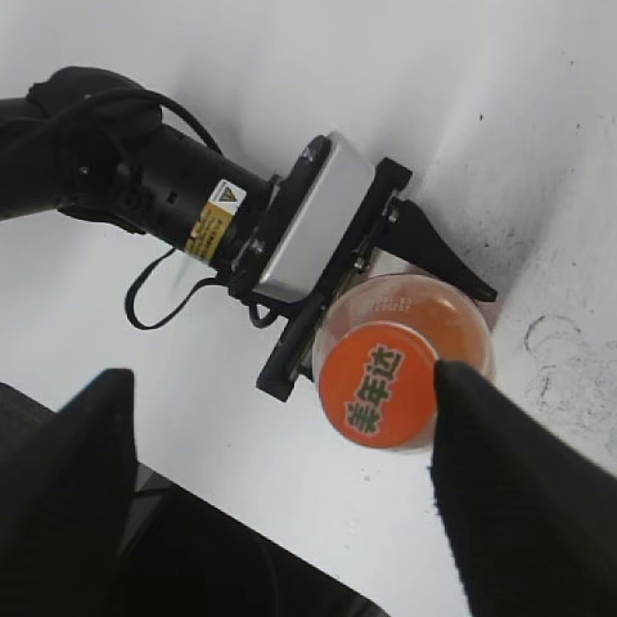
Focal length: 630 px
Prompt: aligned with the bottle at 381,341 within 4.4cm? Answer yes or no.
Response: yes

